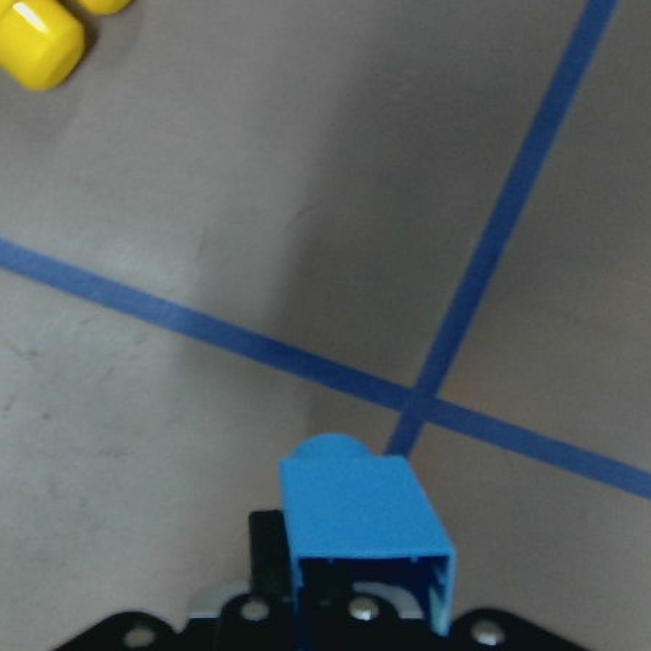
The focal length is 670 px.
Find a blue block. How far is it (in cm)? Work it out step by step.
Pixel: (359, 510)
Edge pixels: (283, 502), (454, 552)
Apparent size = √((454 − 283)² + (552 − 502)²) = 178 px
Real size ≈ 3.4 cm
Depth = focal length × real size / apparent size = 670 × 3.4 / 178 = 12.8 cm
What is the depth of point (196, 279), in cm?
24.7
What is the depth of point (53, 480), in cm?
25.7
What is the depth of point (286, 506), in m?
0.133
